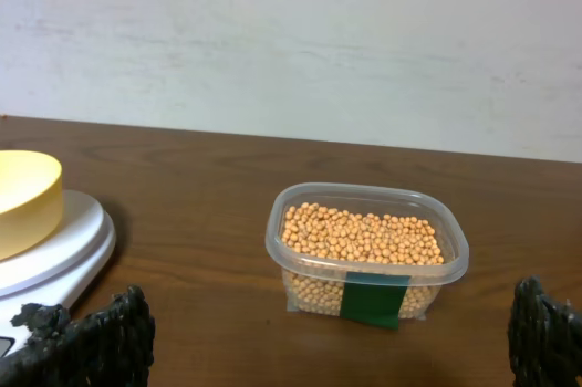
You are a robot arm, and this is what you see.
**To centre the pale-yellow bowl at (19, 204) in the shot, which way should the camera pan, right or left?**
left

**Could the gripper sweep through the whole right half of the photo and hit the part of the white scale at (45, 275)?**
no

